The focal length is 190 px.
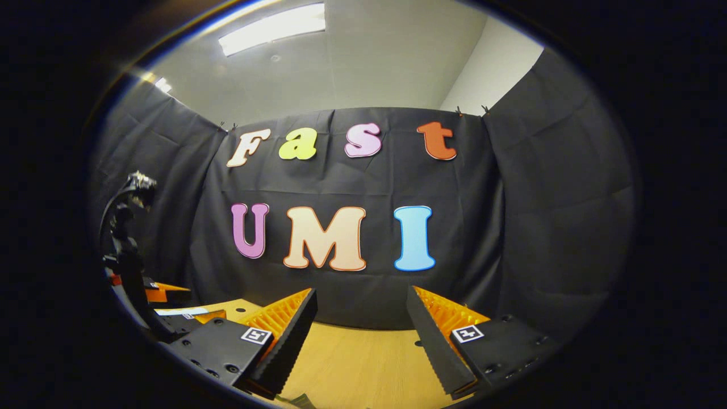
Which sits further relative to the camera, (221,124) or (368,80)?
(368,80)

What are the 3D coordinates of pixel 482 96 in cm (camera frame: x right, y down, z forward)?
(107.2, -115.5, 106.6)

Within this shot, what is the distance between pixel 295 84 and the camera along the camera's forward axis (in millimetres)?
1776

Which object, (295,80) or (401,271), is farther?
(295,80)

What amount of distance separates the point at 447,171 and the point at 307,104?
8.166ft

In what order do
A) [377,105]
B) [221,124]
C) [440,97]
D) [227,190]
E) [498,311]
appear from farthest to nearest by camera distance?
[377,105]
[440,97]
[221,124]
[227,190]
[498,311]

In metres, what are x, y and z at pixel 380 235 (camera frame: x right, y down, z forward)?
(0.074, 0.129, 0.778)

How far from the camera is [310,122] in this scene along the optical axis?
1.002 meters

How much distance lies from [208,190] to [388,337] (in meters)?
1.398

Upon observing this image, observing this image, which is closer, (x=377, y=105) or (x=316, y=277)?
(x=316, y=277)

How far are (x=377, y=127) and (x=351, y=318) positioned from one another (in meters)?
1.117

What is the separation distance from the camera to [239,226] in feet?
2.644

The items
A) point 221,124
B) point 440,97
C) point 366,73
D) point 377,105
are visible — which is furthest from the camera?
point 377,105

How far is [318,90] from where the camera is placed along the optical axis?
1.956 meters

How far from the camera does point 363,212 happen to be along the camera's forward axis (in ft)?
2.672

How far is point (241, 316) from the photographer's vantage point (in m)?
0.583

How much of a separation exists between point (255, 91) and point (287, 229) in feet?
8.506

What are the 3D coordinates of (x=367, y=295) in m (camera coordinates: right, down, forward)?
(0.018, 0.416, 0.701)

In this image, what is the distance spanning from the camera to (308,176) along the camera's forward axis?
2.913ft

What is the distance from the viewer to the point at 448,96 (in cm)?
176.7

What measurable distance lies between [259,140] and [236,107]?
2.277 meters

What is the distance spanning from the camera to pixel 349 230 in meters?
0.791

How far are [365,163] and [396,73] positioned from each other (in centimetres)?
179.3
